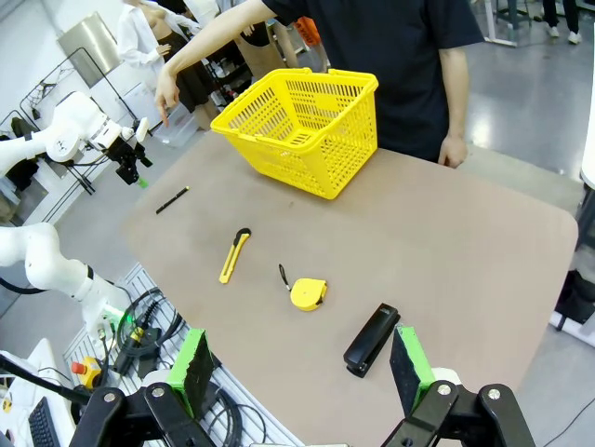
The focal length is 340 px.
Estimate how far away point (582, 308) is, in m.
0.999
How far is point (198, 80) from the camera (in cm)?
219.6
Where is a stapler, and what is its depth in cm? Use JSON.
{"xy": [371, 338], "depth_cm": 47.7}
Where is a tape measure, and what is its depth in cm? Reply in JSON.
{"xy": [306, 293], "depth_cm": 59.5}
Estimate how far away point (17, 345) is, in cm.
244.9
